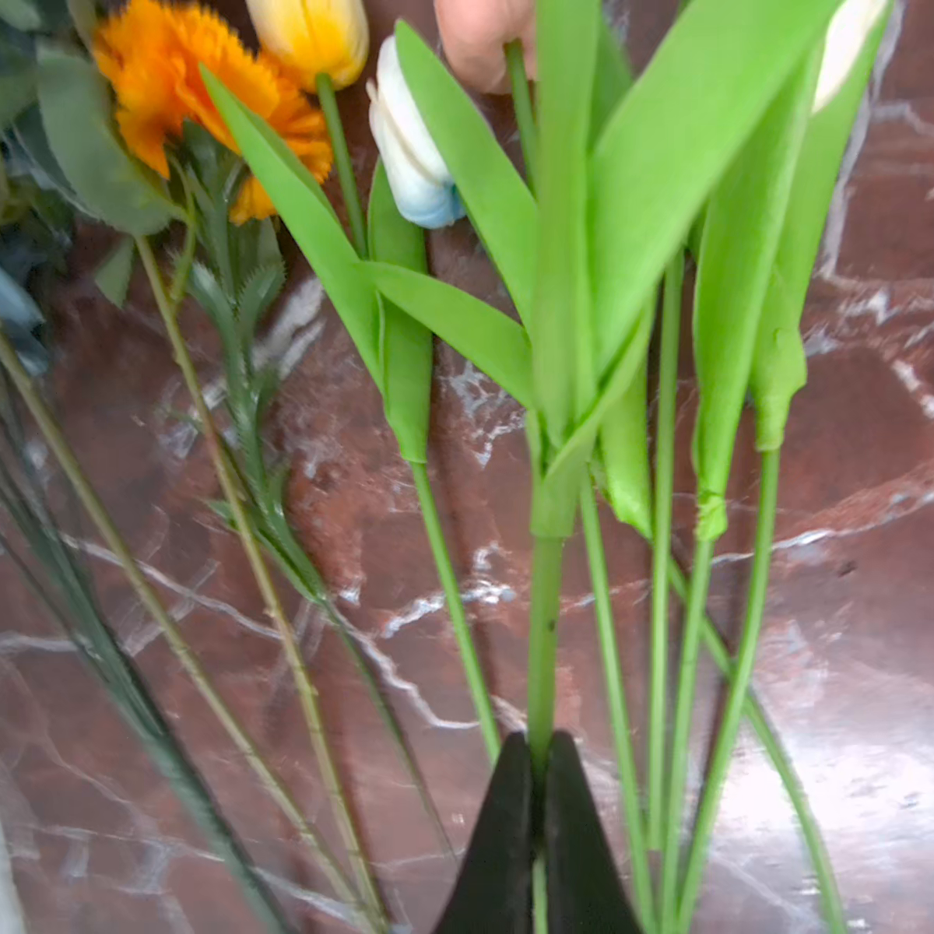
1. To wedge a folded napkin into the gap between the yellow tulip near (317,33) and the orange bloom, which side of the yellow tulip near (317,33) should it go against, from the camera's view: right or left?
Left
2. Would moving the gripper left in the camera's view bring it closer to the yellow tulip near (317,33)?
Yes
3. Someone behind the camera is looking at the pale blue-white tulip near (426,196). Which way should they turn their head to see the orange bloom, left or right?
Left
4. Measuring in pixels up from the bottom edge of the photo, is the yellow tulip near (317,33) at a lesser height than the pale blue-white tulip near (426,196)?
No
5. Once the picture is rotated 180 degrees, which would have the smaller top-origin y pixel value, the yellow tulip near (317,33) or the pale blue-white tulip near (426,196)?
The pale blue-white tulip
